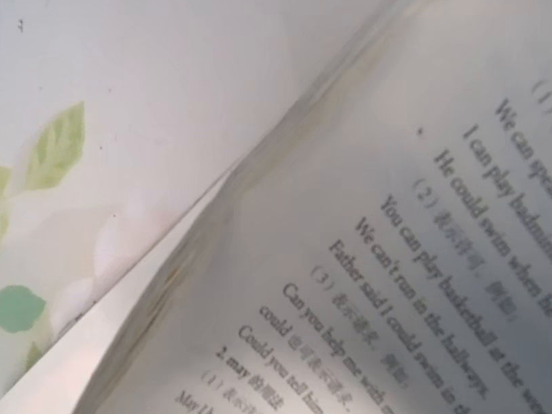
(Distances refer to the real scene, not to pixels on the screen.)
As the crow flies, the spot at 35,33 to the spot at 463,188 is 5.2 in.
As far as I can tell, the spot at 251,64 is 5.0 in from the camera.
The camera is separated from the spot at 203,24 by 5.1 in.
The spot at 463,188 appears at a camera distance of 4.4 in.
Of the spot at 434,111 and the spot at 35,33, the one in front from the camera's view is the spot at 434,111.
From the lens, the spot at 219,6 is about 5.1 in away.
